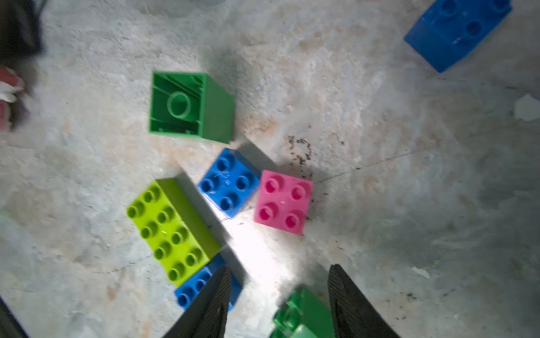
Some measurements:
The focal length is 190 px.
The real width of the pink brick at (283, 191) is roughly 3.1 cm.
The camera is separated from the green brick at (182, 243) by 12.9 cm.
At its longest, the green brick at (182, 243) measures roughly 6.2 cm.
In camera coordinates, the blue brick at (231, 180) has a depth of 12.2 cm.
